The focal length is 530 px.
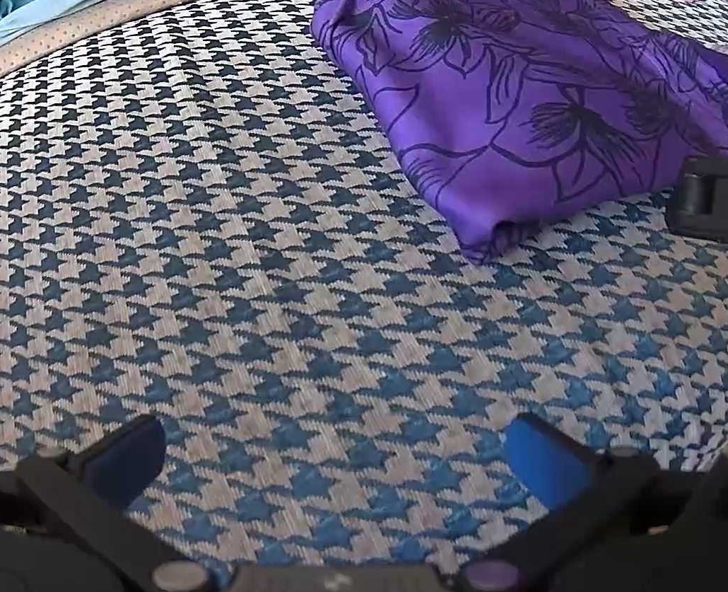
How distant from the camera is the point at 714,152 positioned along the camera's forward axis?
10.15 inches

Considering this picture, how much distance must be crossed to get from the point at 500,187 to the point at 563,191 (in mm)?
30

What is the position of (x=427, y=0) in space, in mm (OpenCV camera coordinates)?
(44, -192, 303)

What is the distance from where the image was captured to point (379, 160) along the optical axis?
0.305 meters

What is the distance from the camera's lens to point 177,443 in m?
0.211

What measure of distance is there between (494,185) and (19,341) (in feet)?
0.847

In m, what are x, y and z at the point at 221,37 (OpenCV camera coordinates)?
(-0.113, -0.209, 0.378)

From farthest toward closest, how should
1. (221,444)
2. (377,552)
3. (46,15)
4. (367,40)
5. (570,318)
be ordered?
(46,15), (367,40), (570,318), (221,444), (377,552)

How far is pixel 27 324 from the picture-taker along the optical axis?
244mm

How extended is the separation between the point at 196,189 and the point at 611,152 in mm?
231

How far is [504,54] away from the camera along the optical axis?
27.8cm

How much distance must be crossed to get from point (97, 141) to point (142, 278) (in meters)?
0.130

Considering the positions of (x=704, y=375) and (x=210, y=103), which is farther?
(x=210, y=103)

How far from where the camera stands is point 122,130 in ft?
1.056

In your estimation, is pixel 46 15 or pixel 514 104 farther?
pixel 46 15

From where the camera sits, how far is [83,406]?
0.716ft

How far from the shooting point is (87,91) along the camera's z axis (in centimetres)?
34.6

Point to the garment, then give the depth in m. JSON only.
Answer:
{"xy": [529, 93], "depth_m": 0.261}
